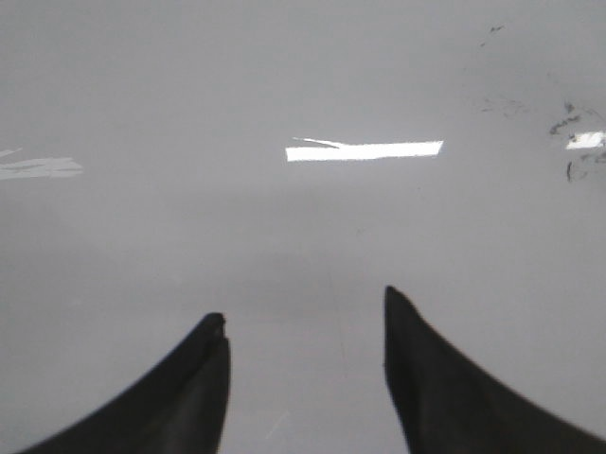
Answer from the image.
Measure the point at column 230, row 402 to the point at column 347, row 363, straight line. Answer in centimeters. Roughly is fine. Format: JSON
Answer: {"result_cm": 10}
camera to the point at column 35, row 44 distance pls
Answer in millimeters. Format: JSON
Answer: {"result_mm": 367}
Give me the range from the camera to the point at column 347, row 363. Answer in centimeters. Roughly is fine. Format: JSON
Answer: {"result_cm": 36}
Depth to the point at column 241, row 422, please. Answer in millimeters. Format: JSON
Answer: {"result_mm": 376}
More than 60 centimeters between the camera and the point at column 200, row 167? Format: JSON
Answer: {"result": false}
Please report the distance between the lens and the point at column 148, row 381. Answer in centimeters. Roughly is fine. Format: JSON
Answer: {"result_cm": 9}
